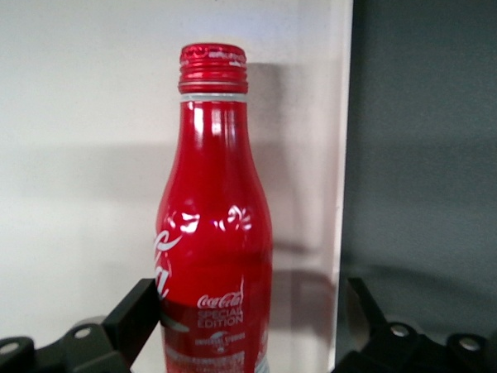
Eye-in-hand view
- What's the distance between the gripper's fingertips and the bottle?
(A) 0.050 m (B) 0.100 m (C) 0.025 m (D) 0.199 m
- (A)
